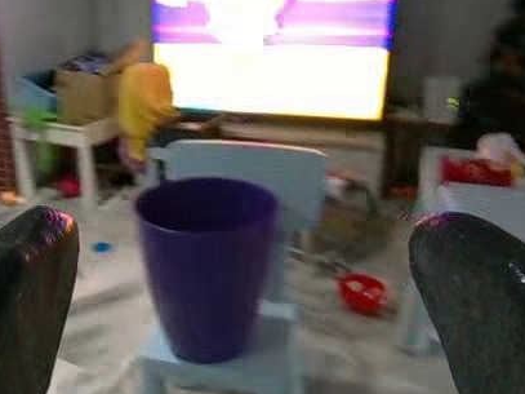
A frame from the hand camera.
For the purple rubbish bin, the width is 21 cm.
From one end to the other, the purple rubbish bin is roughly 36 cm.
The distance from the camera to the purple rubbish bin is 88 cm.
